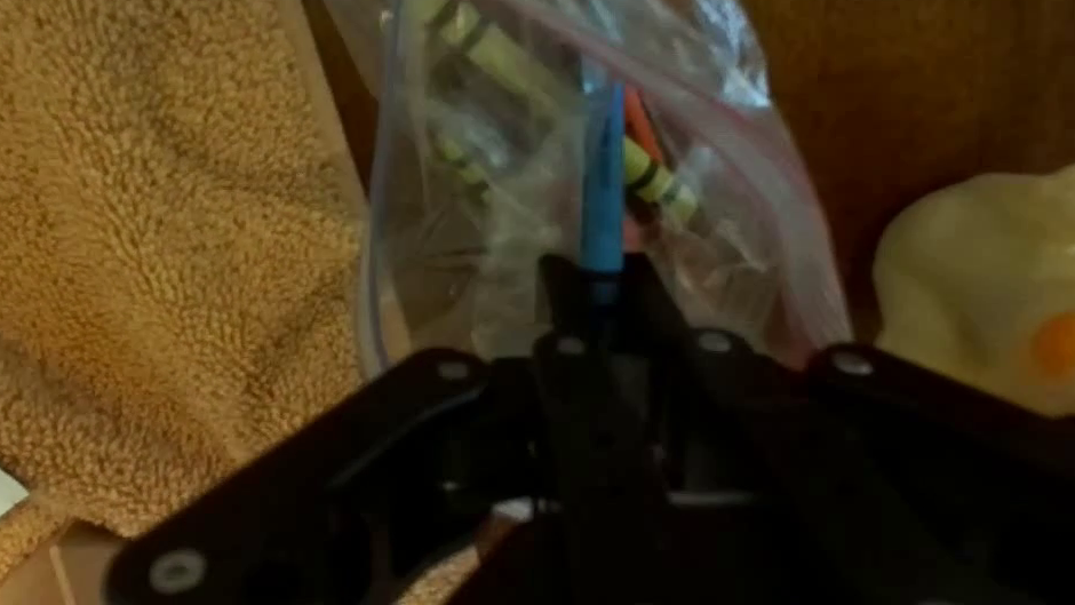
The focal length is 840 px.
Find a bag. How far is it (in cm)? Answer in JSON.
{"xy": [541, 20], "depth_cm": 15.4}
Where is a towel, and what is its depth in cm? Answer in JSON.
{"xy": [33, 212], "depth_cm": 17.8}
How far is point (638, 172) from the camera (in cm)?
16.3
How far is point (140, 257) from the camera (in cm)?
18.0
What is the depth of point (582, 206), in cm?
16.1
